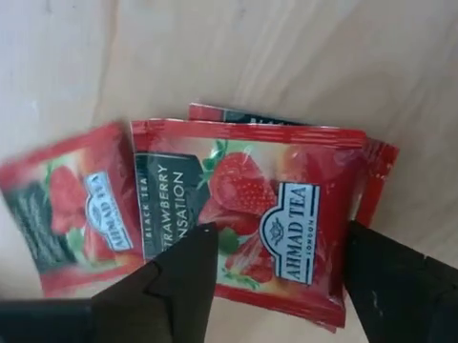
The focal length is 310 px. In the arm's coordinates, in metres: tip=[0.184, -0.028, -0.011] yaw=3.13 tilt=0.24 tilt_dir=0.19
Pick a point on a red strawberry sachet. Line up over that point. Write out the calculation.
Red strawberry sachet: at (67, 185)
Spot straight below the gripper: (275, 228)
Offset right in the image: about -0.085 m
Offset up in the image: about 0.008 m
Image right, in the arm's axes = (cos(yaw), sin(yaw)) = (cos(3.13), sin(3.13)) = (-1.000, 0.012)
Image up, in the arm's axes = (-sin(yaw), cos(yaw)) = (-0.012, -1.000)
Move = offset right * image right + offset up * image up = -0.085 * (-1.000, 0.012) + 0.008 * (-0.012, -1.000) = (0.085, -0.009) m
Goal = tip + move = (0.184, -0.028) + (0.085, -0.009) = (0.269, -0.037) m
Length of the move = sqrt(0.085^2 + (-0.009)^2) = 0.085 m
Lined up already (within 0.02 m)? 0.085 >= 0.02, so no
